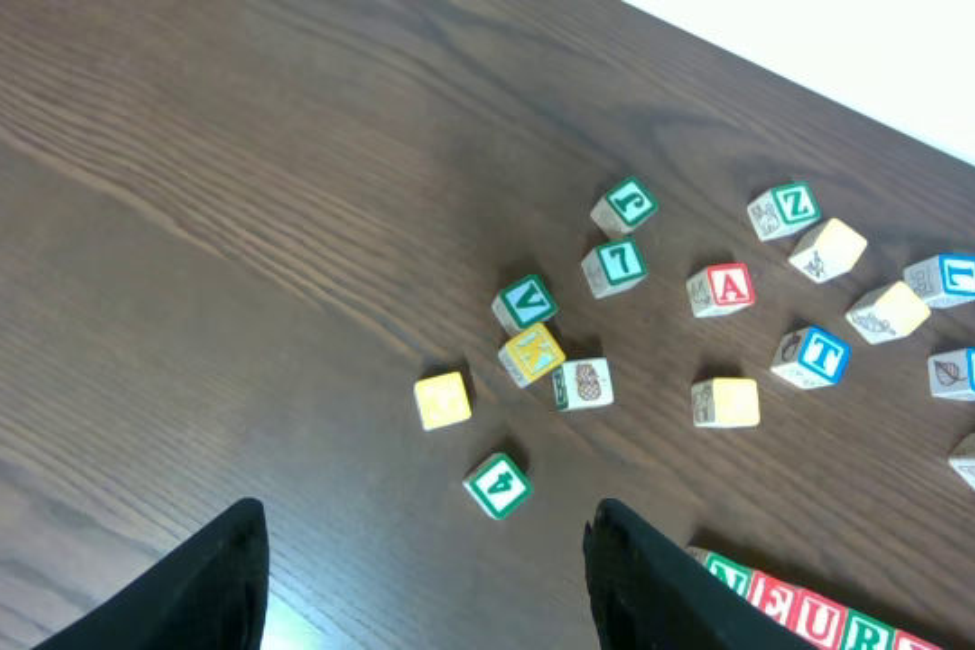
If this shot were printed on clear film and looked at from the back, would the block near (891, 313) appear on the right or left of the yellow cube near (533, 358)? left
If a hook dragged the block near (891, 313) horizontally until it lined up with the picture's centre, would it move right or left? left
